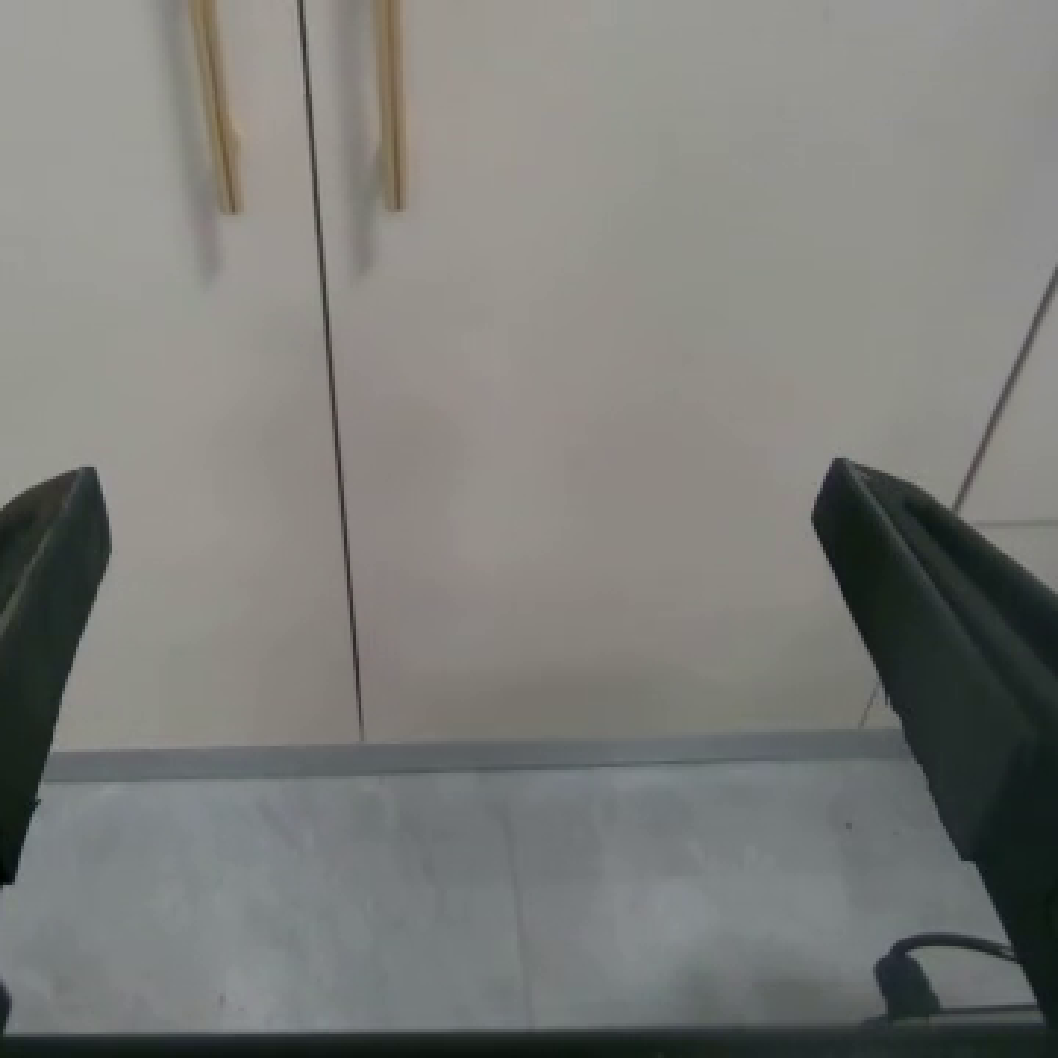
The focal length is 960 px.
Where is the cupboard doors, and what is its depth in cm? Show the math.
Location: (636, 386)
Opposite edges: (342, 368), (1003, 368)
Size in the image = 1003 - 342 = 661 px
True size ~ 39.7 cm
Distance from the camera = focal length * true size / size in the image = 960 * 39.7 / 661 = 57.7 cm
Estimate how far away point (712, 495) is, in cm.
62.6
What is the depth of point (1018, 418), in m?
0.595
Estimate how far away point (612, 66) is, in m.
0.452
